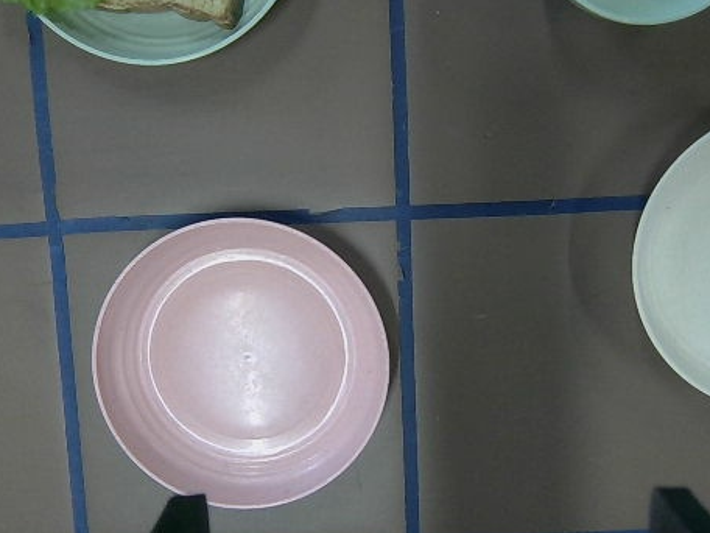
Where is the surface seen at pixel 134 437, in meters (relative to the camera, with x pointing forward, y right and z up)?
(0.525, -0.158, -0.122)

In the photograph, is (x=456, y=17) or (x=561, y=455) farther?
(x=561, y=455)

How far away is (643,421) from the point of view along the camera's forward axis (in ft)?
1.665

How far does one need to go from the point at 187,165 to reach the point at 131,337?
0.416ft

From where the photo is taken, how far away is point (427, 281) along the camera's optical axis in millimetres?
500

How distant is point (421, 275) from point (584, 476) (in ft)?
0.613

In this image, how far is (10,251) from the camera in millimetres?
510

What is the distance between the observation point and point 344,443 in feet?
1.673

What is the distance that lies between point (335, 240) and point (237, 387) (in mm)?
127

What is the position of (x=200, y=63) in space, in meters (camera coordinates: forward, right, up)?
(0.483, -0.104, 0.137)

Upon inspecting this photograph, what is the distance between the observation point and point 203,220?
19.73 inches

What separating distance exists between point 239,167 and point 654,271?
0.290m

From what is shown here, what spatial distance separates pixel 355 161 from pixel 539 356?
0.613 ft

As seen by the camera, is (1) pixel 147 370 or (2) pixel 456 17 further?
(1) pixel 147 370

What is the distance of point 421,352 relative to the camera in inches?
20.02

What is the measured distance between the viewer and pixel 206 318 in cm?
51.1

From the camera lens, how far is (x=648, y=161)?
0.479 metres

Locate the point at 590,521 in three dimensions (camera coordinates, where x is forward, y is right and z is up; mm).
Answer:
(521, 170, -184)

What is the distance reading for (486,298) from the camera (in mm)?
500

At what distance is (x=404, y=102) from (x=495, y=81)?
0.206ft
